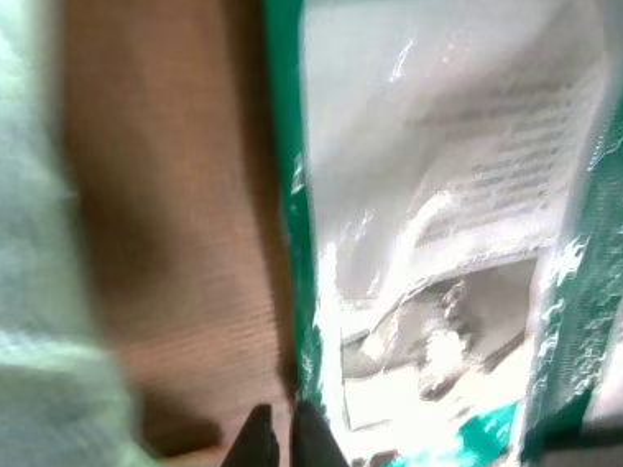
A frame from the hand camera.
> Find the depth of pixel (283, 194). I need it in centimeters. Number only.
10.0
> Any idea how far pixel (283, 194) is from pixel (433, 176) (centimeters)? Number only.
3.0
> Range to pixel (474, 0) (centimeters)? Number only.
9.4
